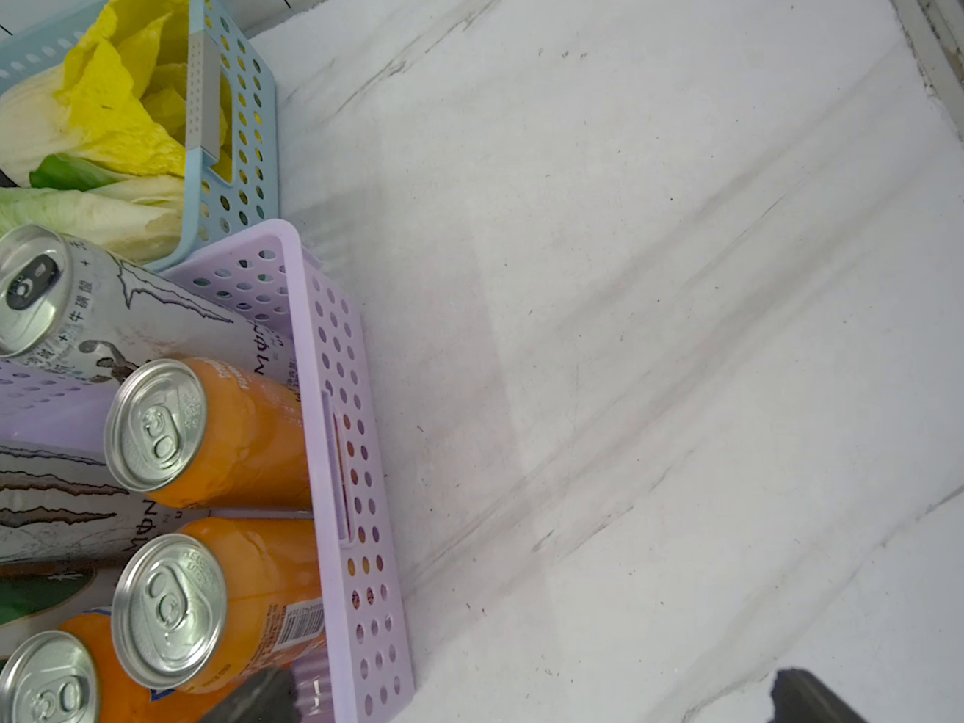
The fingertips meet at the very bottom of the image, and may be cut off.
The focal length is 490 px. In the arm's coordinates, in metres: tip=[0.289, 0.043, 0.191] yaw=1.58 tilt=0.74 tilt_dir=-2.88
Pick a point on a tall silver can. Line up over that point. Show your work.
Tall silver can: pixel (79, 315)
Spot straight below the gripper: (612, 604)
Offset right in the image ≈ -0.200 m
Offset up in the image ≈ 0.110 m
Image right, in the arm's axes = (cos(yaw), sin(yaw)) = (cos(1.58), sin(1.58)) = (-0.009, 1.000)
Image up, in the arm's axes = (-sin(yaw), cos(yaw)) = (-1.000, -0.009)
Move = offset right × image right + offset up × image up = -0.200 × (-0.009, 1.000) + 0.110 × (-1.000, -0.009) = (-0.108, -0.201) m
Target = tip + move = (0.289, 0.043) + (-0.108, -0.201) = (0.181, -0.158) m
Length of the move = √((-0.108)² + (-0.201)²) = 0.228 m
Lined up before the move (within 0.02 m)? 0.228 ≥ 0.02, so no
